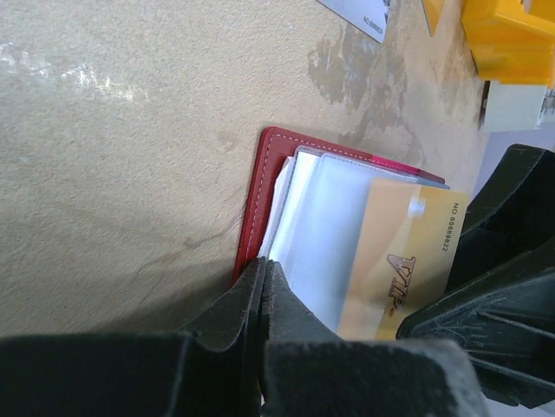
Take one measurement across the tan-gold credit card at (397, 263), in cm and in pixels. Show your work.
True span ≈ 4.3 cm
Edges: (357, 254), (447, 275)
Span in pixels = √((447 - 357)² + (275 - 254)²) = 92 px
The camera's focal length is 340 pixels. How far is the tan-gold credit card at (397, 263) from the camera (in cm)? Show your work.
Depth = focal length × true span / span in pixels = 340 × 4.3 / 92 = 15.9 cm
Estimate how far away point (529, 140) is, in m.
0.596
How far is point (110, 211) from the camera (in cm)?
9.4
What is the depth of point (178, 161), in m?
0.108
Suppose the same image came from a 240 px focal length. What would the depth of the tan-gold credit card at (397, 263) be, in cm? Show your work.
Depth = focal length × true span / span in pixels = 240 × 4.3 / 92 = 11.2 cm
